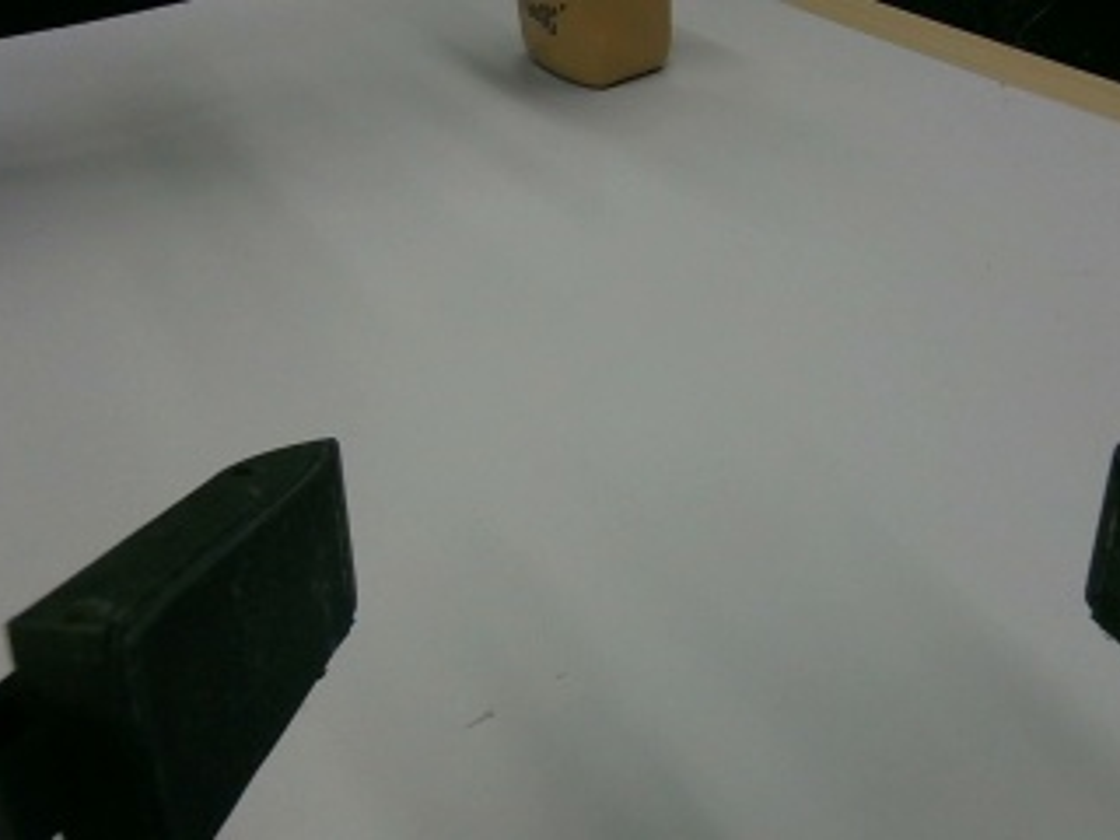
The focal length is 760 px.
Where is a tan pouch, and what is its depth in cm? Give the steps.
Pixel: (596, 40)
Edges: (526, 43), (670, 43)
Size in pixels = 670 − 526 = 144 px
Actual size ≈ 7.5 cm
Distance = focal length × actual size / size in pixels = 760 × 7.5 / 144 = 39.6 cm
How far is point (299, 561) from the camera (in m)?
0.078
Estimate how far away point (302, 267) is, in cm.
28.2
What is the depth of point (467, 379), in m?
0.238
